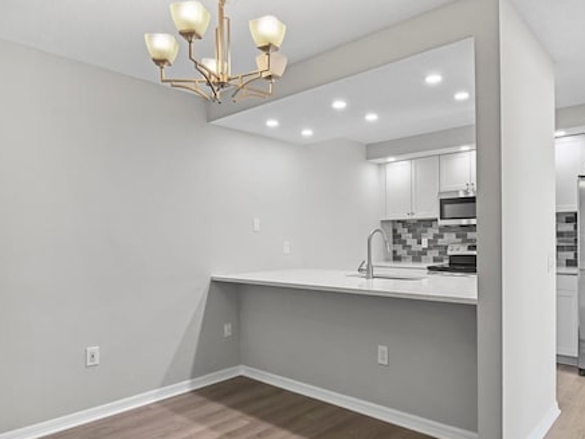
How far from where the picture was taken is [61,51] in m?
3.04

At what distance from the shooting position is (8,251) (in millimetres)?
2839

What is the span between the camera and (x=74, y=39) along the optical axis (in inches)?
113

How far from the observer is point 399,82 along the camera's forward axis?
113 inches

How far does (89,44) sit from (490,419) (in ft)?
10.2

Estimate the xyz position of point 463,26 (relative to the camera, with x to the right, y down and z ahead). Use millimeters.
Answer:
(859, -964, 2260)

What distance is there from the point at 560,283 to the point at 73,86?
433 cm

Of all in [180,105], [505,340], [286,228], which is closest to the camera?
[505,340]

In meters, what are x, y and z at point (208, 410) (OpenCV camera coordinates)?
(-0.59, 1.36, 3.21)

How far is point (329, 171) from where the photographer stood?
193 inches

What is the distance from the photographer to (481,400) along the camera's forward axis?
2.15 meters

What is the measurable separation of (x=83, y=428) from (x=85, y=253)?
114 cm

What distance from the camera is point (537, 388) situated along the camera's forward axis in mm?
2547

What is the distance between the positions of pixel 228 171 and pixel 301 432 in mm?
2238

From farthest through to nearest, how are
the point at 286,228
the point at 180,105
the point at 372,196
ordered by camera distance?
the point at 372,196 > the point at 286,228 > the point at 180,105

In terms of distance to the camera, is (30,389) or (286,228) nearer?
(30,389)

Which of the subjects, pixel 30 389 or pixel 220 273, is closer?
pixel 30 389

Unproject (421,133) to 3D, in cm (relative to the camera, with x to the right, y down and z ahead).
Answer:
(141, -93, 488)

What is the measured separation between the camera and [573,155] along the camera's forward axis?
162 inches

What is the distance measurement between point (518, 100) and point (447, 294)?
43.2 inches

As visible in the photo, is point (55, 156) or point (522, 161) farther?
point (55, 156)

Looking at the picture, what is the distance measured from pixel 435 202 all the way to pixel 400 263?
0.83 metres

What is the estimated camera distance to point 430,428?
264cm
